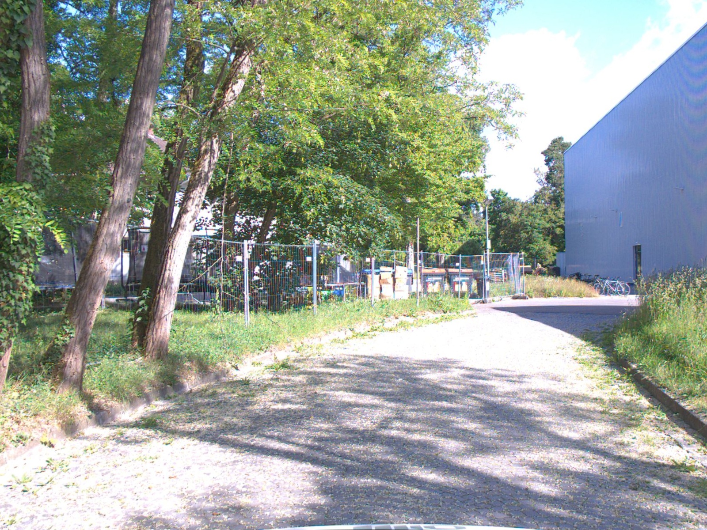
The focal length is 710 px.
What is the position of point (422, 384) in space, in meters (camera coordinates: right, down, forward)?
(0.92, 1.51, 9.44)

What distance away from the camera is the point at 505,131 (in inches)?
801

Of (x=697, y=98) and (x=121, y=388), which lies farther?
(x=697, y=98)

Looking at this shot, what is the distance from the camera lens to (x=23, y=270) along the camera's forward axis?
5981 millimetres

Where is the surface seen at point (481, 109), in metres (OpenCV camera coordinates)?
(3.64, -4.21, 20.17)

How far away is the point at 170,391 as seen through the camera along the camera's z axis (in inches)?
358

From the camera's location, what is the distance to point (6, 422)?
628cm

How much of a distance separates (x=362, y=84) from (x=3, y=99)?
4088mm

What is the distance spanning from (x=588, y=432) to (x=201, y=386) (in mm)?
5401

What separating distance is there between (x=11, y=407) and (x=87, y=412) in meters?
0.77

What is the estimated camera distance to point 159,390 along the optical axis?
29.0 feet

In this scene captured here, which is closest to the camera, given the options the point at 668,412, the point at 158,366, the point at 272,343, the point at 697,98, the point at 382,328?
the point at 668,412

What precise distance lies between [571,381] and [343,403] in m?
3.47

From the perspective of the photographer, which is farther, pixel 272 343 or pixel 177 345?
pixel 272 343

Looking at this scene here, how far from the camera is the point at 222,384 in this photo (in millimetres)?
10280

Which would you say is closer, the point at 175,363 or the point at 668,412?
the point at 668,412

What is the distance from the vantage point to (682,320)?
10.6 metres

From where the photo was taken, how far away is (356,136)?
1974 centimetres

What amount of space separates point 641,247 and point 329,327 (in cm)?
4260

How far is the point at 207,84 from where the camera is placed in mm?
9714

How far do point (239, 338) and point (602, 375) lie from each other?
582cm

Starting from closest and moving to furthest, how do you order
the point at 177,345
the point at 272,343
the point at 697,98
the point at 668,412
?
1. the point at 668,412
2. the point at 177,345
3. the point at 272,343
4. the point at 697,98

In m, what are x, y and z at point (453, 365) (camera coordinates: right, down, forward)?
(1.57, 1.49, 11.12)
